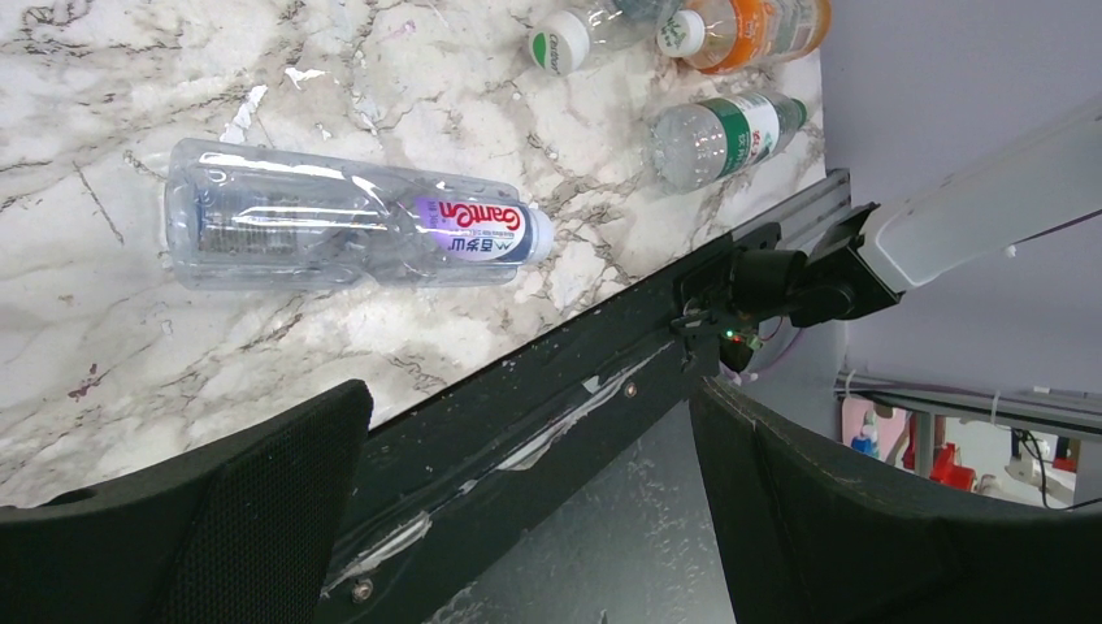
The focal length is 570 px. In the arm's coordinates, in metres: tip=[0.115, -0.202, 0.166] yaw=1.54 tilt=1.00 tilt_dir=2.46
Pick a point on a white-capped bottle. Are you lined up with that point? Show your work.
White-capped bottle: pixel (296, 221)
Spot straight below the gripper: (298, 322)
Error right in the picture ~ -0.014 m
Error up in the picture ~ 0.047 m
Picture right, in the arm's axes = (cos(yaw), sin(yaw)) = (cos(1.54), sin(1.54)) = (0.031, 1.000)
Picture up, in the arm's axes = (-sin(yaw), cos(yaw)) = (-1.000, 0.031)
Move = error right * picture right + error up * picture up = -0.014 * (0.031, 1.000) + 0.047 * (-1.000, 0.031) = (-0.047, -0.013) m
Target = tip + move = (0.115, -0.202) + (-0.047, -0.013) = (0.068, -0.215) m
Length of the move = sqrt((-0.047)**2 + (-0.013)**2) = 0.049 m
Lined up (within 0.02 m)? 0.049 >= 0.02, so no
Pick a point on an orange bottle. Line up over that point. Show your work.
Orange bottle: pixel (728, 35)
Spot straight below the gripper: (298, 322)
Error right in the picture ~ 0.296 m
Error up in the picture ~ 0.187 m
Picture right, in the arm's axes = (cos(yaw), sin(yaw)) = (cos(1.54), sin(1.54)) = (0.031, 1.000)
Picture up, in the arm's axes = (-sin(yaw), cos(yaw)) = (-1.000, 0.031)
Move = error right * picture right + error up * picture up = 0.296 * (0.031, 1.000) + 0.187 * (-1.000, 0.031) = (-0.178, 0.302) m
Target = tip + move = (0.115, -0.202) + (-0.178, 0.302) = (-0.063, 0.100) m
Length of the move = sqrt((-0.178)**2 + 0.302**2) = 0.351 m
Lined up before moving (within 0.02 m)? 0.351 >= 0.02, so no
